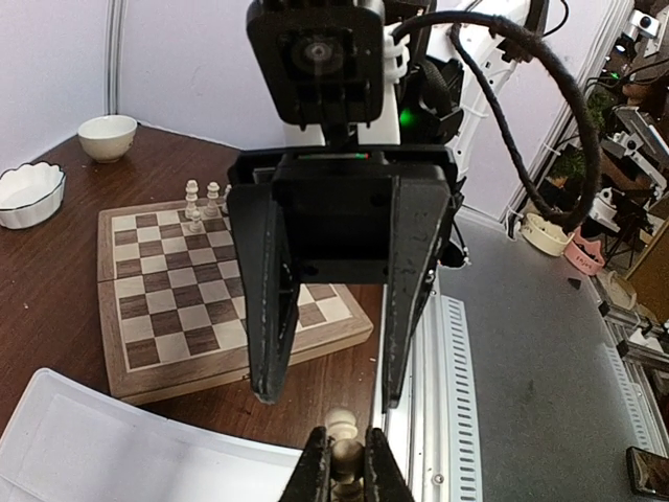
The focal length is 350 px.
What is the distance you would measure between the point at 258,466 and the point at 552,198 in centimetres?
94.4

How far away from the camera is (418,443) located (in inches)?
12.69

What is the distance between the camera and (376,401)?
352 millimetres

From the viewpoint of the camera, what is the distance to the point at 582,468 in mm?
327

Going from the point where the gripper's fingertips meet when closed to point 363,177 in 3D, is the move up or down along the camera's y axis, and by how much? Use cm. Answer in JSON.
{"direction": "up", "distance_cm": 8.6}

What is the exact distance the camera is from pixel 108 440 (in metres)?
0.231

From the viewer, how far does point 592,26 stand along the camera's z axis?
0.469 metres

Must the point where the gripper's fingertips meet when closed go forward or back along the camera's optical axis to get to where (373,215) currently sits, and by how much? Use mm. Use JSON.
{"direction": "forward", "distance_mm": 56}

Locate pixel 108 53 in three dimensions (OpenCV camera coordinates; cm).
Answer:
(-56.5, -49.6, 60.7)

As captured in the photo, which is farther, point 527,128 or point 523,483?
point 527,128

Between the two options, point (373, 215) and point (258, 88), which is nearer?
point (373, 215)

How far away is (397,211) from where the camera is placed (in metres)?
0.125

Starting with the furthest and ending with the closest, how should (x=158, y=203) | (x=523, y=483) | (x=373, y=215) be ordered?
(x=158, y=203)
(x=523, y=483)
(x=373, y=215)

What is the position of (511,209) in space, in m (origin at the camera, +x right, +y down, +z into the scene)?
(0.388, -0.121, 0.749)

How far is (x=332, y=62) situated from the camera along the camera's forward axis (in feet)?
0.296

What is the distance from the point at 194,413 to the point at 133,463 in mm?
77

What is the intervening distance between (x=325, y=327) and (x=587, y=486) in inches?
15.56

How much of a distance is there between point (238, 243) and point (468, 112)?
39.6cm

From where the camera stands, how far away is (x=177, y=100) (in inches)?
27.74

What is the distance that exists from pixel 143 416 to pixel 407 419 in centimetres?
25.6

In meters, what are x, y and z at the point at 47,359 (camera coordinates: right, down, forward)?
(-0.304, 0.100, 0.262)

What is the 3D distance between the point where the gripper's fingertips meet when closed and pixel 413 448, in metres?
0.270

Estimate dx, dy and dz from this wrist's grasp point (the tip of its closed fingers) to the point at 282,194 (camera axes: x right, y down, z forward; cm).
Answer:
(-2.6, -8.1, 4.7)

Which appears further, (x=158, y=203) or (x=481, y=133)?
(x=481, y=133)

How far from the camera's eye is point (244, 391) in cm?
31.9

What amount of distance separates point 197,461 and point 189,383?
7.3 centimetres

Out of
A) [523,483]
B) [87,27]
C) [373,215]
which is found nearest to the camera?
[373,215]
